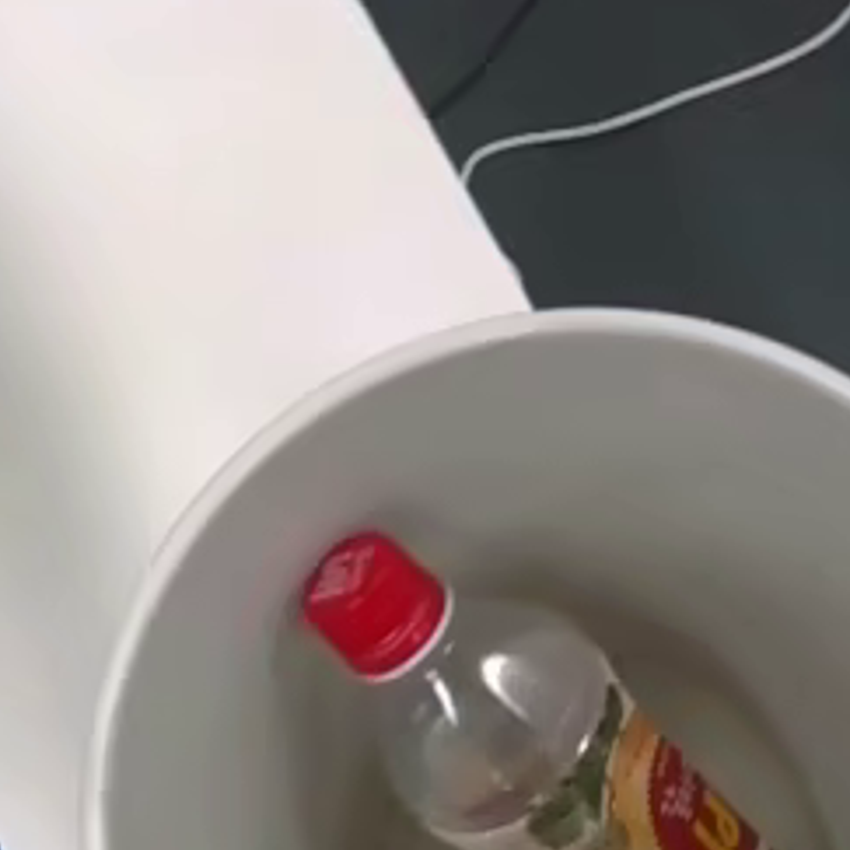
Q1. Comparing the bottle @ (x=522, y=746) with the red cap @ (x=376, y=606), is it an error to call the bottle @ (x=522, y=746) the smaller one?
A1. yes

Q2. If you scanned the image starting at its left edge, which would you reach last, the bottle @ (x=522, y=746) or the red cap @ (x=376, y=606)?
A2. the bottle

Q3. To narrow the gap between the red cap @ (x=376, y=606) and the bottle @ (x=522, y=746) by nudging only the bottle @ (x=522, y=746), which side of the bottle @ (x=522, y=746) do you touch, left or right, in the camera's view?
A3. right

